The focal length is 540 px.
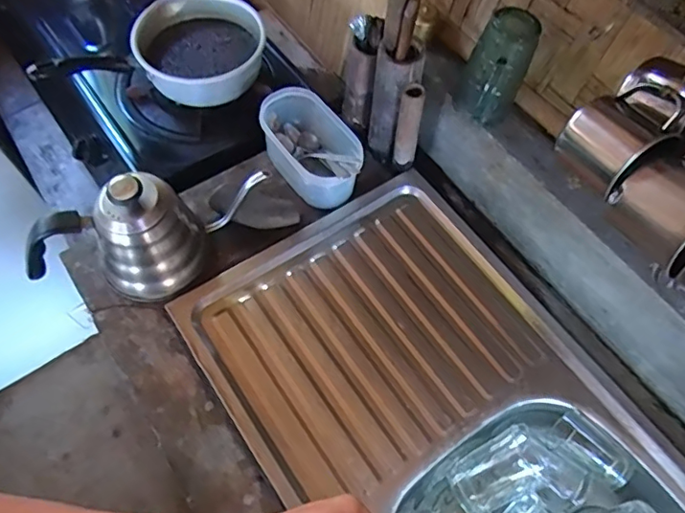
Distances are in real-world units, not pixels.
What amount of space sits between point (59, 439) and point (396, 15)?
4.481 ft

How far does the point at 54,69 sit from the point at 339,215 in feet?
1.416

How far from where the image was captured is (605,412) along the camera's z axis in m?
0.652

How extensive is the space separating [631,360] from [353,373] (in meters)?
0.345

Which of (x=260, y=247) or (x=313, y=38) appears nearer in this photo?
(x=260, y=247)

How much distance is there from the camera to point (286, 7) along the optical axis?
102.3 centimetres

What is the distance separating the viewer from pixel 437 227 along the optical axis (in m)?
0.763

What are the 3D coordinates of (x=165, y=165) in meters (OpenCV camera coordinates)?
(-0.272, -0.140, 0.822)

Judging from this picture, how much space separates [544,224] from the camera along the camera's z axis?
690mm

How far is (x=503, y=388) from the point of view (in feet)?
2.127

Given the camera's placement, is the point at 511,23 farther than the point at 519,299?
No

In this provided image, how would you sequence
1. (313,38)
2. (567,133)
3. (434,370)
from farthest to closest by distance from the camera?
(313,38) > (434,370) > (567,133)

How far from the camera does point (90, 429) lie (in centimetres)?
141.9

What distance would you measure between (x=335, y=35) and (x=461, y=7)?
0.914 feet

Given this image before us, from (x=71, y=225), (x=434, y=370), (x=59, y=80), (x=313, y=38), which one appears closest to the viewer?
(x=71, y=225)

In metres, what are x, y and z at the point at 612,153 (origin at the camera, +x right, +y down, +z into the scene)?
(0.187, -0.071, 0.374)

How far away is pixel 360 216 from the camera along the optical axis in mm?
758

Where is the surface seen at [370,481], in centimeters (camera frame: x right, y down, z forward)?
(3.1, 25.1, 59.9)

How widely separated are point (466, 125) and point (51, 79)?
566 mm

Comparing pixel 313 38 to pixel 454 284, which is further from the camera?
pixel 313 38

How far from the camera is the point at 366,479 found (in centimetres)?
60.0

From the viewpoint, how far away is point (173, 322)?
663 mm

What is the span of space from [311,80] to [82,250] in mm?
522
